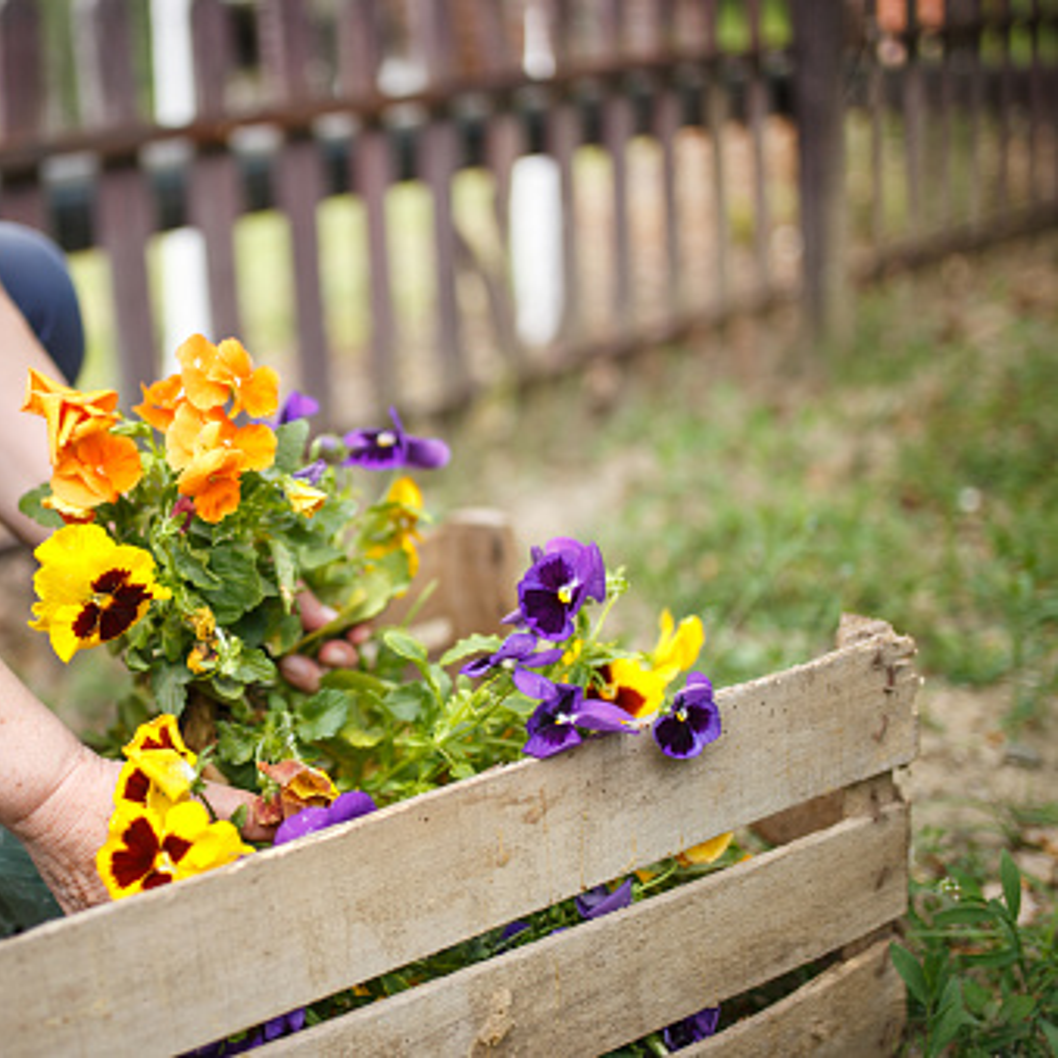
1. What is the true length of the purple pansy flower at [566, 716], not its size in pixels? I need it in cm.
Maybe 5.0 cm.
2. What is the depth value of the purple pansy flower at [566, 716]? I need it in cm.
110.2 cm or so.
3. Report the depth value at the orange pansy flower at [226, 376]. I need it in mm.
About 1148 mm from the camera.
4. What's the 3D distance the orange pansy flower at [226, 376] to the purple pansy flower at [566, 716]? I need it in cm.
Roughly 24.9 cm.
